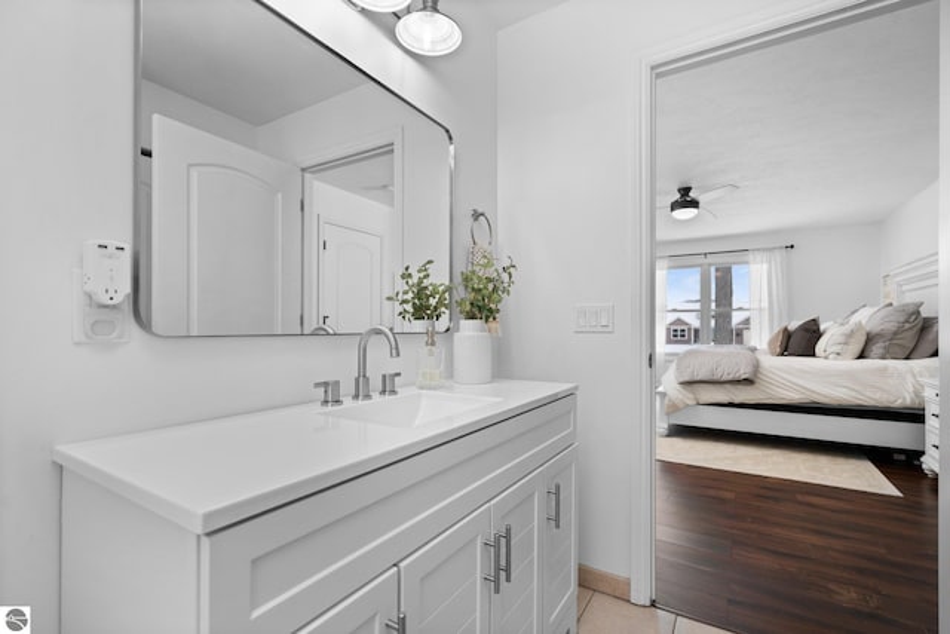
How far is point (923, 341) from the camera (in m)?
4.02
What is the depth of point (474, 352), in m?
1.69
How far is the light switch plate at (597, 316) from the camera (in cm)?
191.3
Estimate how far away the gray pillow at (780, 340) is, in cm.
492.0
